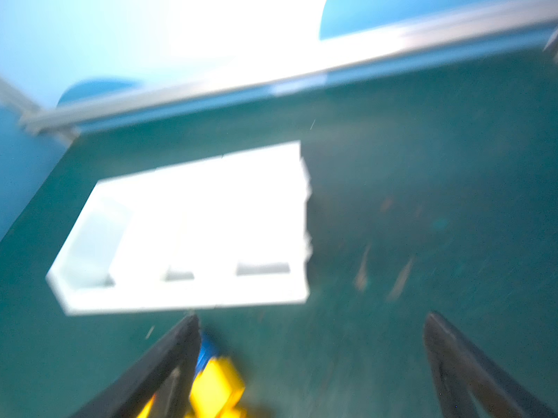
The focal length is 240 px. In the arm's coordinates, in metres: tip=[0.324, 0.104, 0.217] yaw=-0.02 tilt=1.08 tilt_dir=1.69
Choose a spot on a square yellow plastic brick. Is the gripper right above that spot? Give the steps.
Square yellow plastic brick: at (217, 389)
Where the gripper would land: (349, 352)
Gap right in the image ~ -0.139 m
Gap up in the image ~ -0.031 m
Image right, in the arm's axes = (cos(yaw), sin(yaw)) = (cos(-0.02), sin(-0.02)) = (1.000, -0.020)
Image up, in the arm's axes = (-sin(yaw), cos(yaw)) = (0.020, 1.000)
Move = gap right * image right + gap up * image up = -0.139 * (1.000, -0.020) + (-0.031) * (0.020, 1.000) = (-0.140, -0.028) m
New position = tip + move = (0.324, 0.104) + (-0.140, -0.028) = (0.184, 0.076) m
Length of the move = sqrt((-0.140)**2 + (-0.028)**2) = 0.143 m
Lined up (within 0.02 m)? 0.143 >= 0.02, so no
